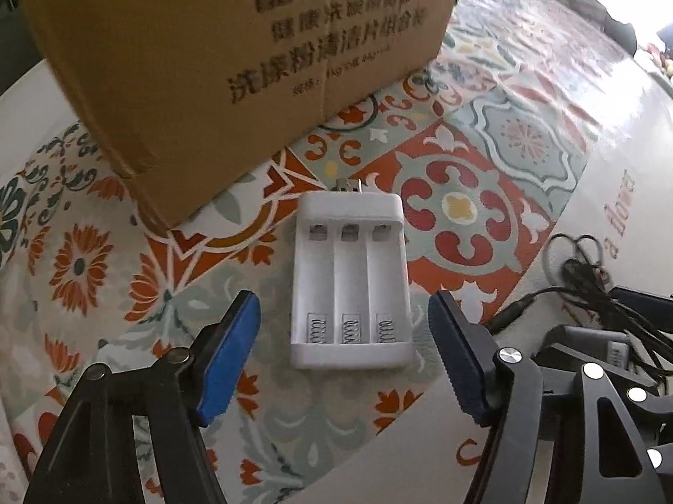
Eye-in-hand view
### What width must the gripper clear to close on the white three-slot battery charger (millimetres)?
About 47 millimetres, judging by the image.

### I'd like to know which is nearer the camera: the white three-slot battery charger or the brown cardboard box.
Pretty sure it's the brown cardboard box.

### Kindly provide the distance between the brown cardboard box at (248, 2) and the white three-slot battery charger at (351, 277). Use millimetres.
My estimate is 111 millimetres.

